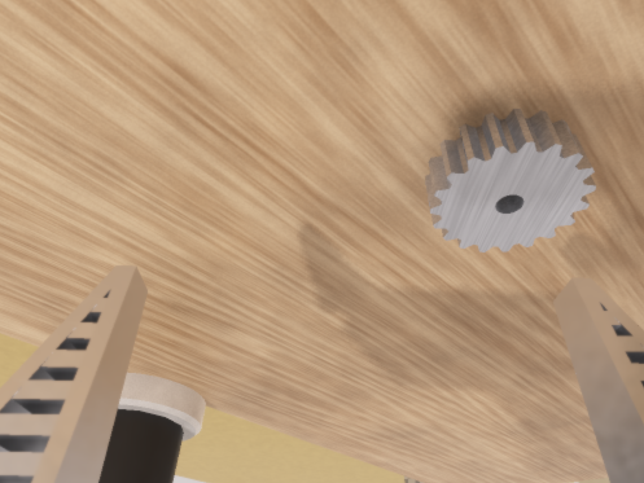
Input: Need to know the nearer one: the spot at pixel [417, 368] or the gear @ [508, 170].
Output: That's the gear @ [508, 170].
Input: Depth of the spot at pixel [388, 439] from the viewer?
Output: Somewhere near 38.7 centimeters.
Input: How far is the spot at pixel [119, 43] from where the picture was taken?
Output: Somewhere near 12.5 centimeters.
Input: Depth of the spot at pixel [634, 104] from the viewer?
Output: About 13.4 centimeters from the camera.
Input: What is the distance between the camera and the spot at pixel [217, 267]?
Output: The depth is 20.4 centimeters.
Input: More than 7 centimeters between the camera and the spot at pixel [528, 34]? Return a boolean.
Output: True
